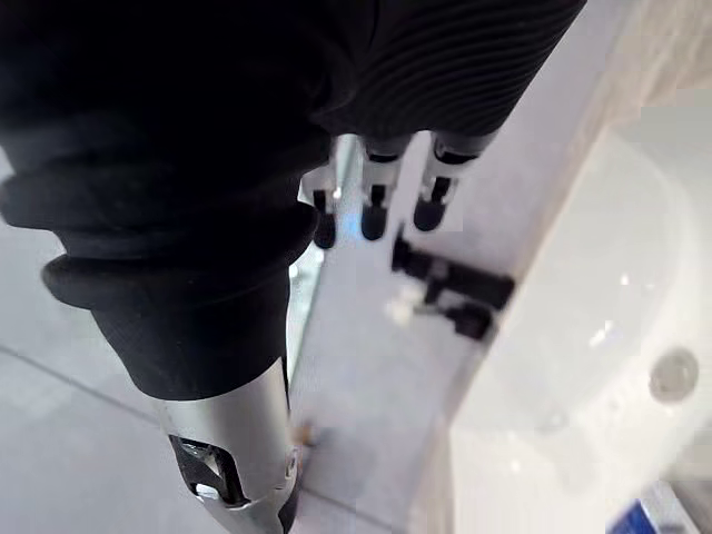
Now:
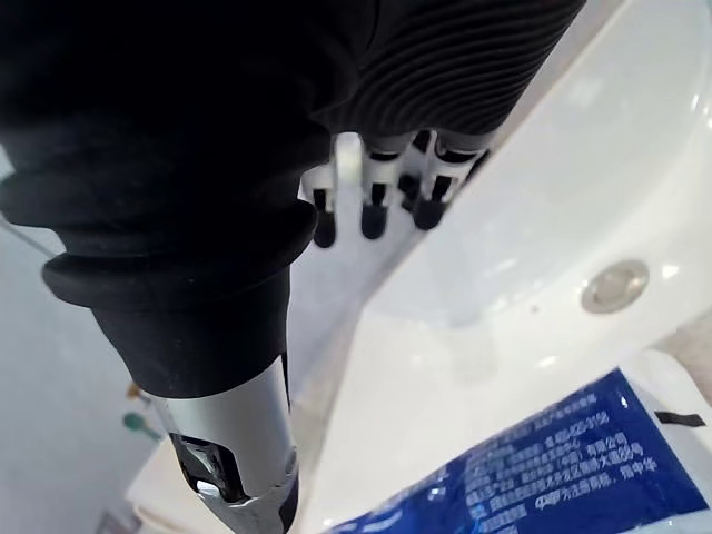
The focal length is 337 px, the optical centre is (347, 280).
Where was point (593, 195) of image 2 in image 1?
[621, 296]
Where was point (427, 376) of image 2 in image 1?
[532, 488]
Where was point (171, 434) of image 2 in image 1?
on the gripper
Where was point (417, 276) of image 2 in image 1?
[491, 389]
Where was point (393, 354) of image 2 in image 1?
[491, 469]
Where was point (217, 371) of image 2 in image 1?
on the gripper
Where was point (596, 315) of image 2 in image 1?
[668, 403]
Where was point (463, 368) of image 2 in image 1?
[565, 475]
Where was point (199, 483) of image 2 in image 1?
on the gripper
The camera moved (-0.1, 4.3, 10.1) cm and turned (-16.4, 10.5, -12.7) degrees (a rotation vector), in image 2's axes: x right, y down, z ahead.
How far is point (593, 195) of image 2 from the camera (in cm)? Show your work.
In image 1: (621, 296)
Lens distortion: small
With the camera's turn undone = (621, 296) rotated by (16.4, -10.5, 12.7) degrees = (533, 250)
Shift in x = 533 - 593 = -60 px
Pixels from centre = 533 - 347 = 186 px
Depth = (focal length · move right - pixels from centre · move ahead) / shift = (337 · (-0.1) - 186 · 10.1) / (-60) = (-33.7 - 1878.6) / (-60) = -1912.3 / (-60) = 31.9 cm
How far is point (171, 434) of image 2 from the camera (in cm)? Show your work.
In image 1: it moves with the camera, so can't triangulate
Estimated depth ≈ 6.9 cm
